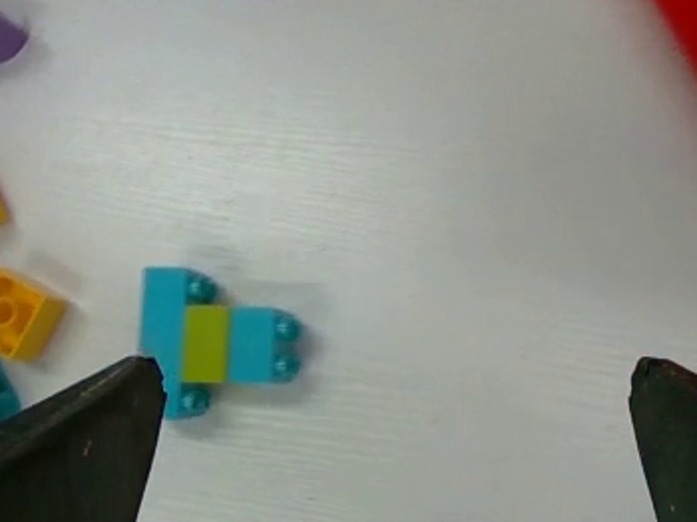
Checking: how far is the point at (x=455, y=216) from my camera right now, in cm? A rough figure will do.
approximately 35 centimeters
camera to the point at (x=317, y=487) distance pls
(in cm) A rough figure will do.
approximately 34 centimeters
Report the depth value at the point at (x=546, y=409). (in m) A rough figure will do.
approximately 0.33 meters
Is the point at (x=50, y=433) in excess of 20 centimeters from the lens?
no
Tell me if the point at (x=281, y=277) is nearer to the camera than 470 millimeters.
yes
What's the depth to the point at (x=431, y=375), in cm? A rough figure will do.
approximately 34 centimeters
